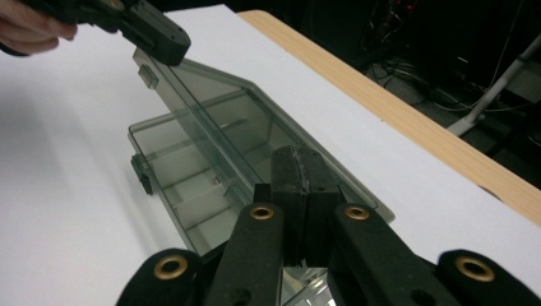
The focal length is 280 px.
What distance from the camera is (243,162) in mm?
162

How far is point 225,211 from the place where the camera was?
24.8 cm

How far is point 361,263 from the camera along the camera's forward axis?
0.186 feet

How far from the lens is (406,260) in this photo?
0.056 meters

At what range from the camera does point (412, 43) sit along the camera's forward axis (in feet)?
5.695

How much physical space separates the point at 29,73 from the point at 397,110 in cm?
49.9

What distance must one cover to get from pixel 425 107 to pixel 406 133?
1.322 metres

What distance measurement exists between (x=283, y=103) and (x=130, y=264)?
0.248 meters

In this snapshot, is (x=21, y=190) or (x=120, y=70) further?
(x=120, y=70)

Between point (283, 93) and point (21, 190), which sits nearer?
point (21, 190)

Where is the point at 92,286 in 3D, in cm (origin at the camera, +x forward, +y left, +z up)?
(19.6, 12.6, -9.5)

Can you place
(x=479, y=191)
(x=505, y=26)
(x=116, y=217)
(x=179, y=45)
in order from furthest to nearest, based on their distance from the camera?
(x=505, y=26) → (x=479, y=191) → (x=116, y=217) → (x=179, y=45)

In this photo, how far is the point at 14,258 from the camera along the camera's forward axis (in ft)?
0.664

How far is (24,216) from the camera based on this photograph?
8.79 inches

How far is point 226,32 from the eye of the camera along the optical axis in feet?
1.561

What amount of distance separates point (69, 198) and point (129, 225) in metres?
0.062

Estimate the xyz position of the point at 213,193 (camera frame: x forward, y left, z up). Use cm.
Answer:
(21.7, 4.4, -3.1)
